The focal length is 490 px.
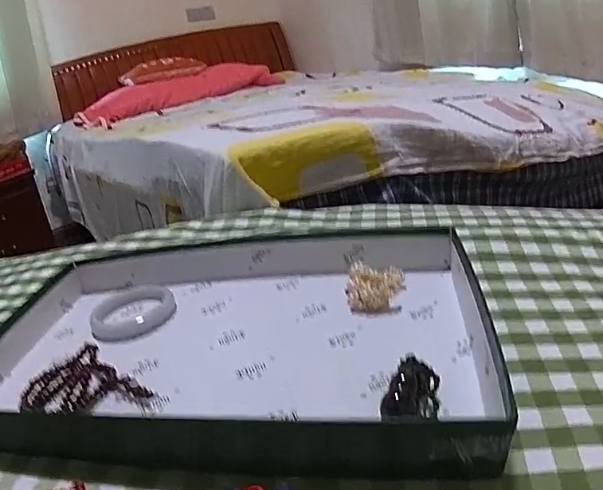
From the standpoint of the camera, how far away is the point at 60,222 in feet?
7.704

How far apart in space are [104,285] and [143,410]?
19.7cm

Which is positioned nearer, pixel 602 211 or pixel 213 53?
pixel 602 211

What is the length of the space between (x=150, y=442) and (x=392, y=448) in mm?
110

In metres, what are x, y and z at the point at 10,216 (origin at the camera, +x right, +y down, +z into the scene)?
(-1.302, -0.205, 1.960)

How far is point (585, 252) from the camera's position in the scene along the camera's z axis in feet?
1.253

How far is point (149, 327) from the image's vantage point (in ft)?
1.108

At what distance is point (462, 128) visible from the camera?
0.834 m

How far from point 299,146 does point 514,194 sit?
48.7cm

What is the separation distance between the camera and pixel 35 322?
352 mm

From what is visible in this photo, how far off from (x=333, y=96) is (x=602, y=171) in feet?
2.356

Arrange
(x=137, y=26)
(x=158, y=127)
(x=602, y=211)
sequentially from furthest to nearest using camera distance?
(x=137, y=26) → (x=158, y=127) → (x=602, y=211)

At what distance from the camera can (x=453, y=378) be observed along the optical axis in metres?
0.249

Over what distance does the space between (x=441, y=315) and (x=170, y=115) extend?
153.5 centimetres

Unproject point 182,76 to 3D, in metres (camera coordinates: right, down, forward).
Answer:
(-0.542, -0.848, 2.239)

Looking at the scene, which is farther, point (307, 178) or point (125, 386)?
point (307, 178)

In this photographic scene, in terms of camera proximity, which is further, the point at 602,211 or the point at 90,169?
the point at 90,169

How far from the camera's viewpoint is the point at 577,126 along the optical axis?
105.7 cm

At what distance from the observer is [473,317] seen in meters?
0.276

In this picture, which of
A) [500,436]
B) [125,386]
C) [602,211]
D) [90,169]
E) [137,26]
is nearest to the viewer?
[500,436]

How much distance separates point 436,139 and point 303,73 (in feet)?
7.582

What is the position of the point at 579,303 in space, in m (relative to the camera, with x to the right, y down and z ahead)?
(0.202, 0.030, 0.313)

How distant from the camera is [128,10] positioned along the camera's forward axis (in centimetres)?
243.0
